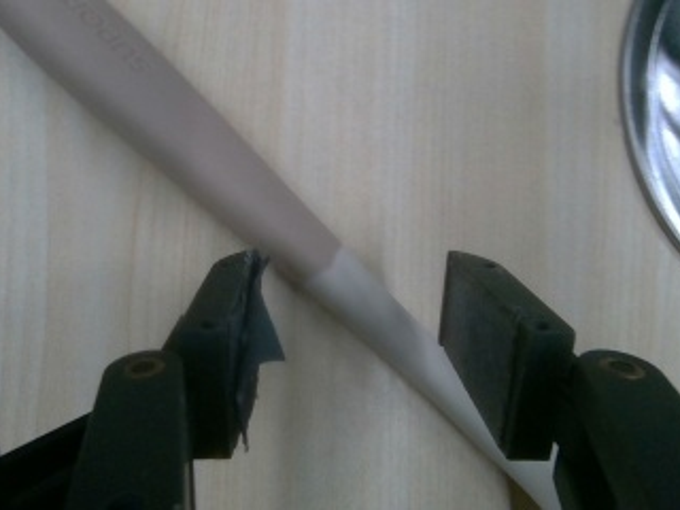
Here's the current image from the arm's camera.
### Distance of point (389, 368) relative to point (198, 317)? Report lengths in inches.
Approximately 2.9 inches

### Between point (198, 317) and point (185, 188), which is nearer the lens?
Point (198, 317)

### How far off is point (77, 387) from whoever took this picture? Report lengths in inches.
Approximately 4.4 inches

### Depth reading at point (26, 96)? Report lengths in inches.
Approximately 4.3 inches

### Estimate the distance between the camera and point (158, 222). Report lengths in inches.
Approximately 4.6 inches

### is point (94, 32) closer than 2 inches to the camera
True or false?
False

### How much distance separates the camera from point (389, 368)? Report lengths in inches.
Approximately 5.1 inches

